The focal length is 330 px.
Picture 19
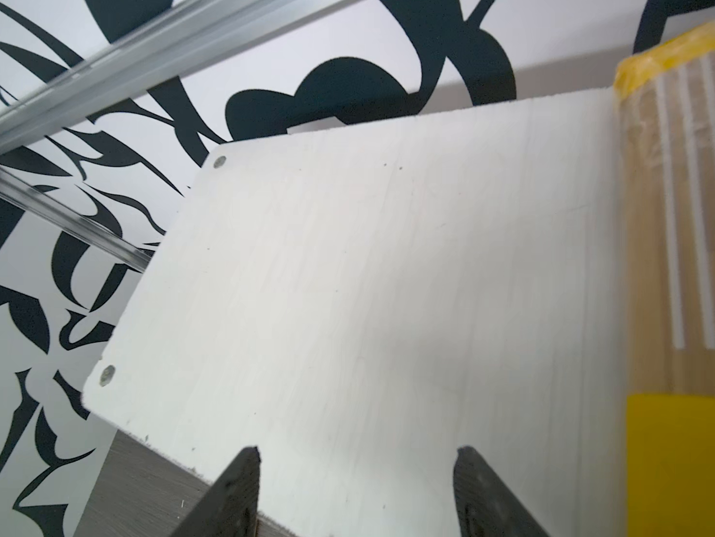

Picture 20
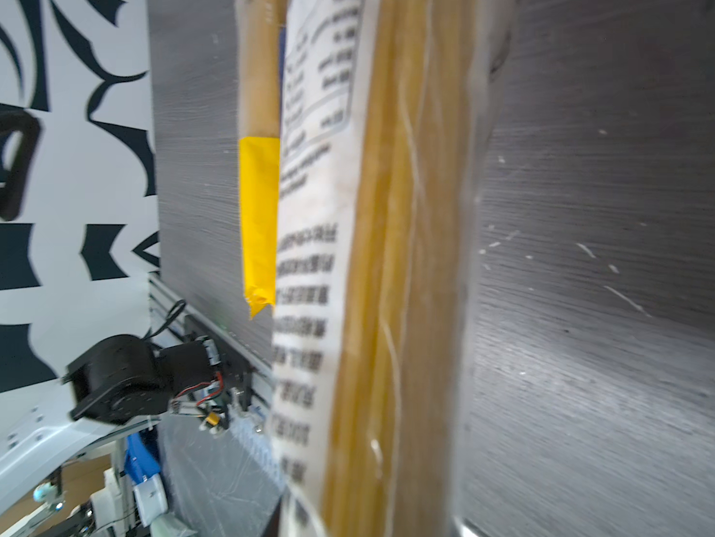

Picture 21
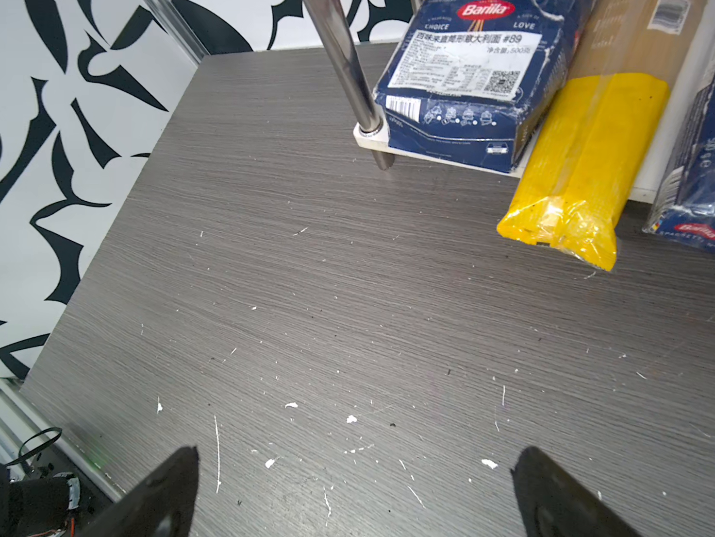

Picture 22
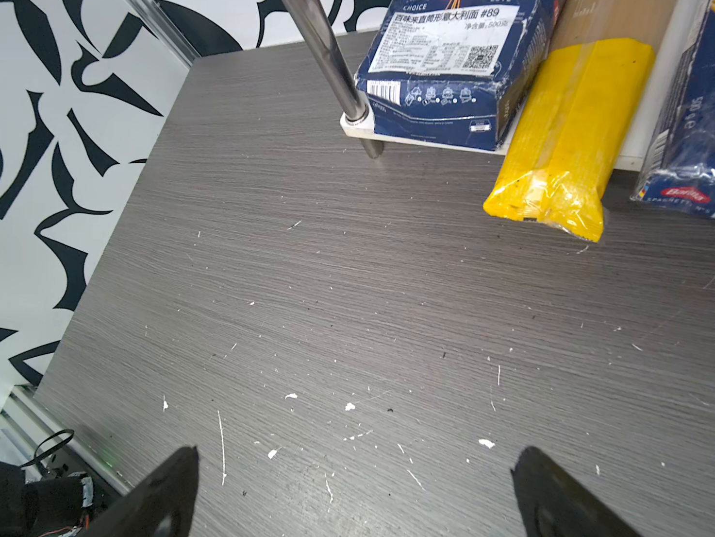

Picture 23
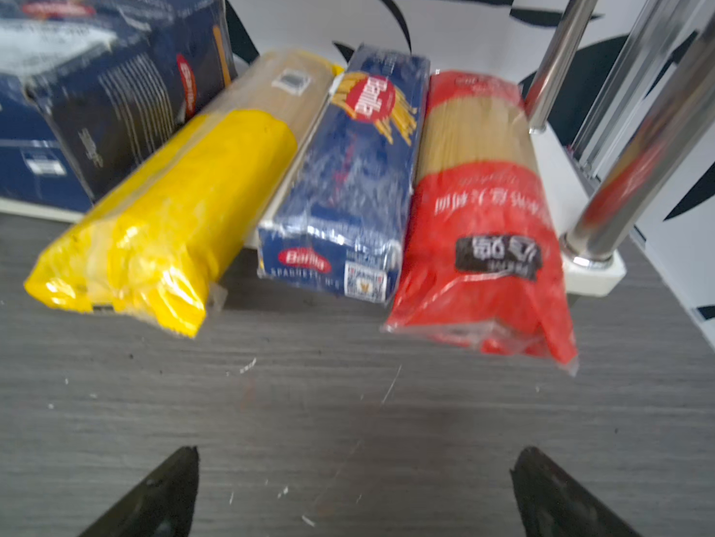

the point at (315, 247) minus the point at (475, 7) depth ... -22.3 cm
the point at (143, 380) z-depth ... 20.0 cm
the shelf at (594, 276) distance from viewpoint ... 18.4 cm
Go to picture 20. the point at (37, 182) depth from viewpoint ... 53.2 cm
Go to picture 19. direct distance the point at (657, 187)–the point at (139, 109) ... 46.5 cm
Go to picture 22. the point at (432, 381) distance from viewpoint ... 32.2 cm
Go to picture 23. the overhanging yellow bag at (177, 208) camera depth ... 15.4 cm
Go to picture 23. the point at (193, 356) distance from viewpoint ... 21.1 cm
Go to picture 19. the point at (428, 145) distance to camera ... 17.8 cm
